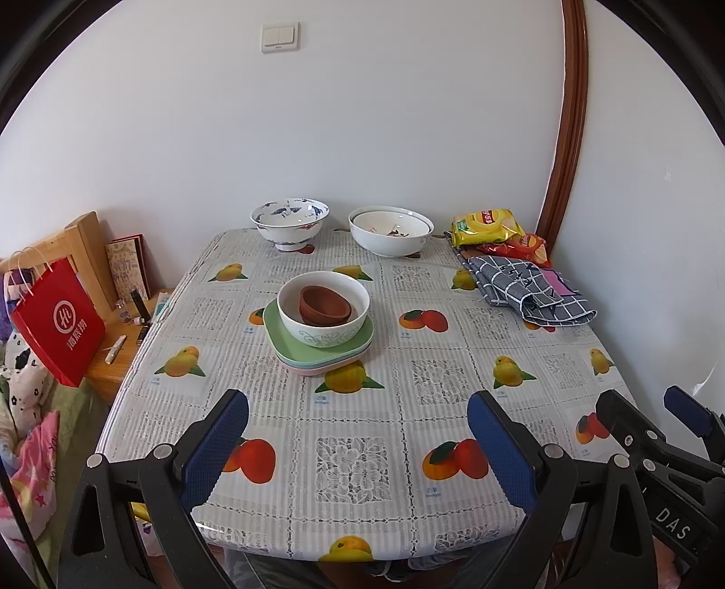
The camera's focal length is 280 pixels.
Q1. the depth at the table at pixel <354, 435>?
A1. Roughly 29.9 centimeters.

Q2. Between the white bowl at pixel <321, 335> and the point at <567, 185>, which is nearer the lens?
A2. The white bowl at pixel <321, 335>.

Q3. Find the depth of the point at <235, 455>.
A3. Roughly 26.4 centimeters.

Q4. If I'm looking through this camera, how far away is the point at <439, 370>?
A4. Roughly 37.8 centimeters.

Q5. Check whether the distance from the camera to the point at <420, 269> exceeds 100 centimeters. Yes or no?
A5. No.

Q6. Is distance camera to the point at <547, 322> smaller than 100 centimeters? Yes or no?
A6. Yes.

